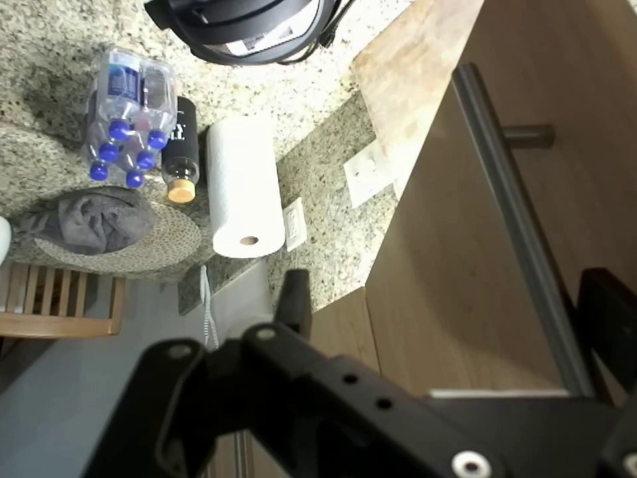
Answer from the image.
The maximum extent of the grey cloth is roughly 0.321 m.
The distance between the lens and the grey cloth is 1.071 m.
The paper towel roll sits 1.041 m from the camera.
